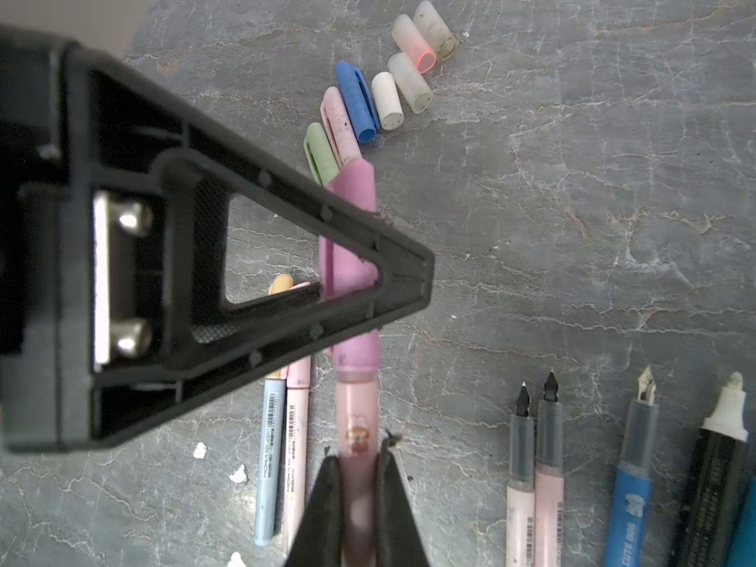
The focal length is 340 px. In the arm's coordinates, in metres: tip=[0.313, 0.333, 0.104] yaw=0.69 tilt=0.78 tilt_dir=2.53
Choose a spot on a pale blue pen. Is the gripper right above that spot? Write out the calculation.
Pale blue pen: at (273, 397)
Spot straight below the gripper: (354, 479)
Gap right in the picture ≈ -0.069 m
Gap up in the picture ≈ 0.020 m
Picture right, in the arm's axes = (cos(yaw), sin(yaw)) = (cos(0.69), sin(0.69)) = (0.771, 0.637)
Picture up, in the arm's axes = (-sin(yaw), cos(yaw)) = (-0.637, 0.771)
Move = gap right · picture right + gap up · picture up = -0.069 · (0.771, 0.637) + 0.020 · (-0.637, 0.771) = (-0.066, -0.029) m
Target = tip + move = (0.313, 0.333) + (-0.066, -0.029) = (0.247, 0.304) m
Distance to move = √((-0.066)² + (-0.029)²) = 0.072 m
Lined up (within 0.02 m)? 0.072 ≥ 0.02, so no
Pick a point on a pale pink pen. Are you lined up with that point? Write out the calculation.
Pale pink pen: at (349, 275)
Spot straight below the gripper: (354, 479)
Gap right in the picture ≈ 0.003 m
Gap up in the picture ≈ 0.051 m
Picture right, in the arm's axes = (cos(yaw), sin(yaw)) = (cos(0.69), sin(0.69)) = (0.771, 0.637)
Picture up, in the arm's axes = (-sin(yaw), cos(yaw)) = (-0.637, 0.771)
Move = gap right · picture right + gap up · picture up = 0.003 · (0.771, 0.637) + 0.051 · (-0.637, 0.771) = (-0.030, 0.041) m
Target = tip + move = (0.313, 0.333) + (-0.030, 0.041) = (0.283, 0.374) m
Distance to move = √((-0.030)² + 0.041²) = 0.051 m
Lined up (within 0.02 m)? 0.051 ≥ 0.02, so no
